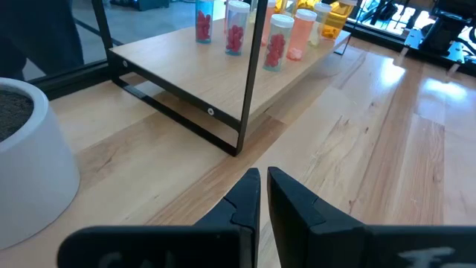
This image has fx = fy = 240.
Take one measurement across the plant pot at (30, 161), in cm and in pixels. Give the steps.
Actual size: about 9.3 cm
Opposite edges: (40, 90), (40, 231)
Apparent size = 231 - 90 = 141 px
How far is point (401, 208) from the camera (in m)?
0.225
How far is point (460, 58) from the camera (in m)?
0.527
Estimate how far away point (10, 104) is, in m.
0.157
